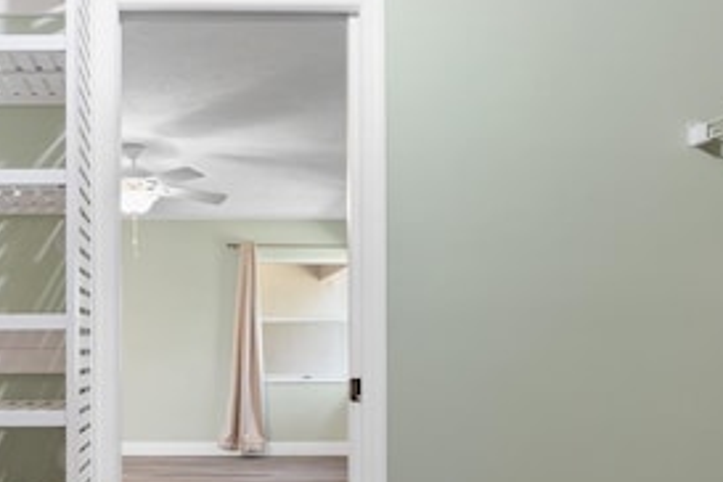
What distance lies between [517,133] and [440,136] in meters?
0.20

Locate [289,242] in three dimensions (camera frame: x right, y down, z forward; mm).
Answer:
(-697, 24, 7795)

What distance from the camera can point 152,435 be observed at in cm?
733

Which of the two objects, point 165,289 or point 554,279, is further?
point 165,289

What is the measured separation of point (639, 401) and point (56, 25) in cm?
180

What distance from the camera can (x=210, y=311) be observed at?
7576mm

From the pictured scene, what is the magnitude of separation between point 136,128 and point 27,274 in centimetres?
286

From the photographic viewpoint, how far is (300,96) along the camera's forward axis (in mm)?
4374

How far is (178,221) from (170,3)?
221 inches

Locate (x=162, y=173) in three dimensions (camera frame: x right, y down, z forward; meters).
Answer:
(-1.30, -0.44, 5.30)

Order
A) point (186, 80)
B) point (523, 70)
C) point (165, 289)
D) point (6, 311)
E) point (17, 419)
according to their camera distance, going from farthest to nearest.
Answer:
point (165, 289) → point (186, 80) → point (523, 70) → point (6, 311) → point (17, 419)

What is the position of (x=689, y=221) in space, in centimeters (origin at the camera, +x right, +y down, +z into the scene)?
(82, -3, 238)

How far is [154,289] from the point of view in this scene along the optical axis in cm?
747

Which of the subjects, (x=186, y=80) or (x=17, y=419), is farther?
(x=186, y=80)

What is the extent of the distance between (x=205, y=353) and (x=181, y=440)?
86cm

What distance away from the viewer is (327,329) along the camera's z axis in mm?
7955

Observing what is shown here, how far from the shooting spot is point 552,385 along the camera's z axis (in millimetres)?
2251

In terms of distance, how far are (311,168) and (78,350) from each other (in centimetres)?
434

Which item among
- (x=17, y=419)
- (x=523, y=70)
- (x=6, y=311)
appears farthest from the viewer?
(x=523, y=70)

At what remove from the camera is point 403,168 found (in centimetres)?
225

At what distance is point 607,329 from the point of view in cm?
230

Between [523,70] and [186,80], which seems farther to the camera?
[186,80]

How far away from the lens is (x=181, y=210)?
738 centimetres
